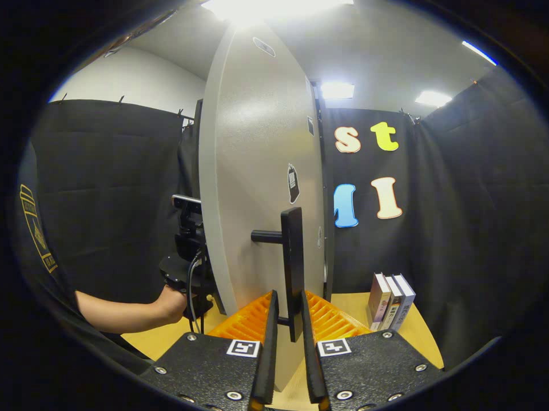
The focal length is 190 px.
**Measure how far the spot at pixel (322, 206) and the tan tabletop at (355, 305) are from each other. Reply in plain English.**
Somewhere around 62.5 cm.

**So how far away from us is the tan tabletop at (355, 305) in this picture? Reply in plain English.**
Estimated at 65.0 cm.

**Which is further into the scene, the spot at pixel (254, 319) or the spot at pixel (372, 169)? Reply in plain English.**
The spot at pixel (372, 169) sits farther back.

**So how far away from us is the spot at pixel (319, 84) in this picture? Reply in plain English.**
39.5 cm or so.

